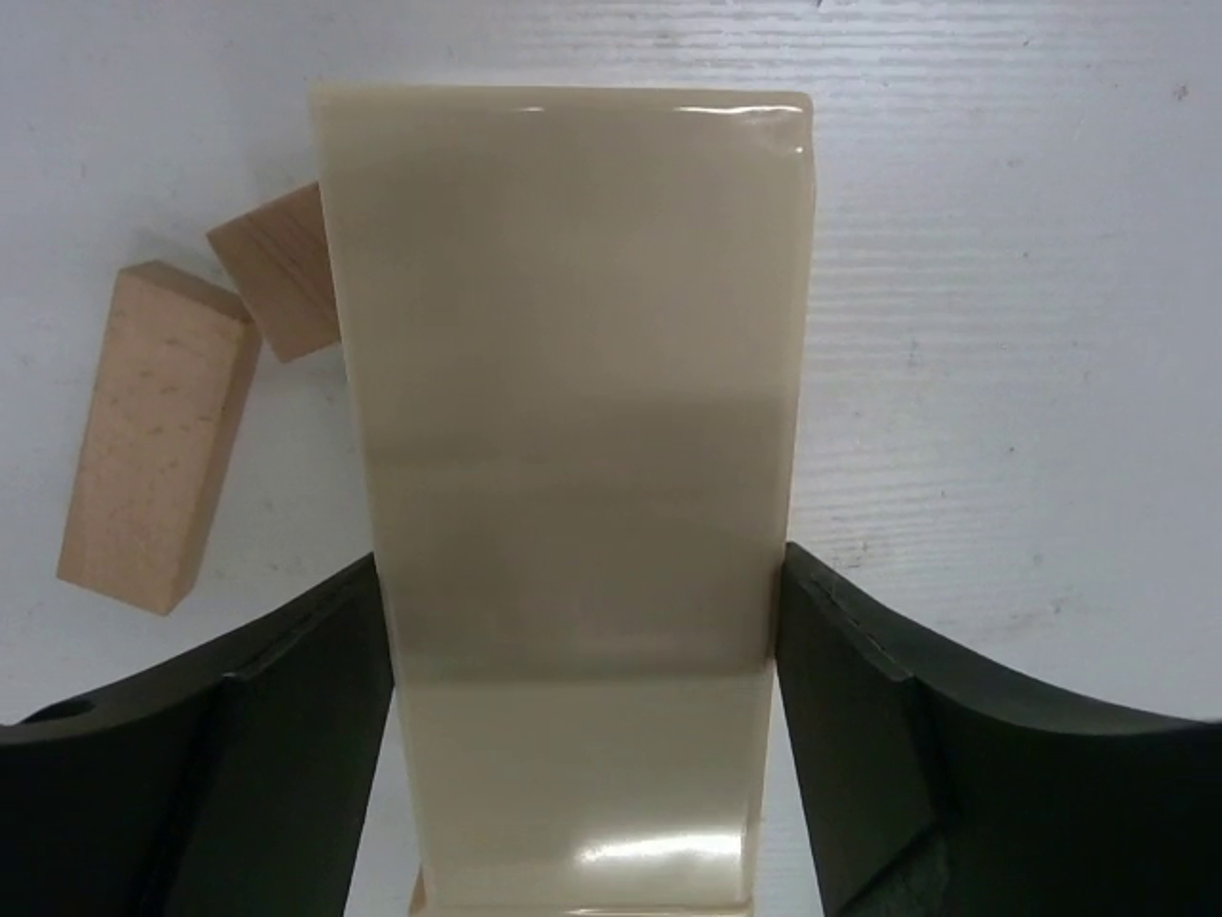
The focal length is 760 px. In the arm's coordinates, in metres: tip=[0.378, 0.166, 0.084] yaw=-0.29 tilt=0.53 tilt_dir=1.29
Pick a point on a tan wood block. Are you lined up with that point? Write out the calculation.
Tan wood block: at (155, 461)
Going straight down, the gripper lands at: (588, 561)
Error right in the picture ≈ -0.108 m
Error up in the picture ≈ 0.008 m
Picture right, in the arm's axes = (cos(yaw), sin(yaw)) = (cos(-0.29), sin(-0.29)) = (0.958, -0.286)
Picture up, in the arm's axes = (-sin(yaw), cos(yaw)) = (0.286, 0.958)
Move = error right · picture right + error up · picture up = -0.108 · (0.958, -0.286) + 0.008 · (0.286, 0.958) = (-0.101, 0.039) m
Goal = tip + move = (0.378, 0.166) + (-0.101, 0.039) = (0.277, 0.205) m
Length of the move = √((-0.101)² + 0.039²) = 0.108 m
Lined up (within 0.02 m)? 0.108 ≥ 0.02, so no
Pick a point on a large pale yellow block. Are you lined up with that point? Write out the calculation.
Large pale yellow block: at (575, 365)
Going straight down, the gripper lands at: (588, 561)
Error right in the picture ≈ 0.000 m
Error up in the picture ≈ 0.043 m
Picture right, in the arm's axes = (cos(yaw), sin(yaw)) = (cos(-0.29), sin(-0.29)) = (0.958, -0.286)
Picture up, in the arm's axes = (-sin(yaw), cos(yaw)) = (0.286, 0.958)
Move = error right · picture right + error up · picture up = 0.000 · (0.958, -0.286) + 0.043 · (0.286, 0.958) = (0.012, 0.041) m
Goal = tip + move = (0.378, 0.166) + (0.012, 0.041) = (0.390, 0.207) m
Length of the move = √(0.012² + 0.041²) = 0.043 m
Lined up (within 0.02 m)? 0.043 ≥ 0.02, so no
